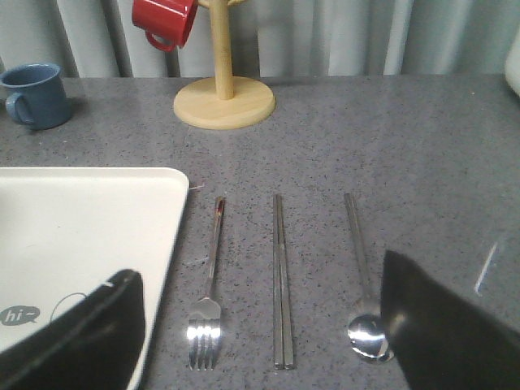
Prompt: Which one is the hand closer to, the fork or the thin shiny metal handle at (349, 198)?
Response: The fork.

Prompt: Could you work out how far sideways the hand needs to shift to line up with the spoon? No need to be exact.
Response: Right: 8 cm.

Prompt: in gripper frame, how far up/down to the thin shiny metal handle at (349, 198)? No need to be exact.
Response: Down: 9 cm.

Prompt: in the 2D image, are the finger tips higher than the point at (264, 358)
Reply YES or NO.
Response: YES.

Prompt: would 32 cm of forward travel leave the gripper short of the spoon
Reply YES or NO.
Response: NO.

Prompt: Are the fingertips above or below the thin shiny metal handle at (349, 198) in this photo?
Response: Below.

